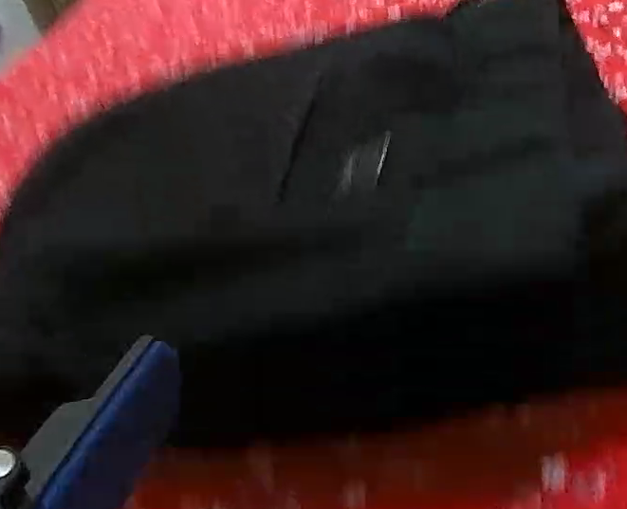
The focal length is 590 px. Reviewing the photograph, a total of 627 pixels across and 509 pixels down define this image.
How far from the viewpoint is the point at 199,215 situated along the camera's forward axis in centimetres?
18.0

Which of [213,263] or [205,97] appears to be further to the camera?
[205,97]

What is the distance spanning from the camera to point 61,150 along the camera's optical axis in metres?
0.270

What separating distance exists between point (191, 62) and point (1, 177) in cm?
20.9

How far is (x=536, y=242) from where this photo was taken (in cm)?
12.3

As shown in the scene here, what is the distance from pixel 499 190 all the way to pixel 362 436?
0.084 metres

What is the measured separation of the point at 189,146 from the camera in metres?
0.226

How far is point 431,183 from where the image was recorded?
0.487ft

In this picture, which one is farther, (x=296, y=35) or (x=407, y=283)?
(x=296, y=35)

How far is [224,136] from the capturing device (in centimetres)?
22.2

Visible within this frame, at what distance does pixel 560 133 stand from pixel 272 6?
0.478m

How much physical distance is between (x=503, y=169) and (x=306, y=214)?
2.14 inches

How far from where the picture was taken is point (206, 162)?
0.694ft

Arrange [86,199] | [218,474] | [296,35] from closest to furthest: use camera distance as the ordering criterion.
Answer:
[218,474] < [86,199] < [296,35]

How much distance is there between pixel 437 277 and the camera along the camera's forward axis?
0.129 m

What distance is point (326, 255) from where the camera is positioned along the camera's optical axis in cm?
14.9

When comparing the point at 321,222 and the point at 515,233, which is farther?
the point at 321,222

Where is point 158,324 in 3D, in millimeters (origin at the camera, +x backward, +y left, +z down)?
(-163, 44, 20)

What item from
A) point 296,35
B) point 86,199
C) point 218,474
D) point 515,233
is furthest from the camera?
point 296,35

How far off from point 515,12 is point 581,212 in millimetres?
125

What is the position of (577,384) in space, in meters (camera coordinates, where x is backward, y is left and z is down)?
(-0.148, -0.071, 0.038)

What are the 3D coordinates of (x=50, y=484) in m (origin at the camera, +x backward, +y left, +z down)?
(-0.075, 0.039, 0.034)

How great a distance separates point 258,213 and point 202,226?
18 millimetres
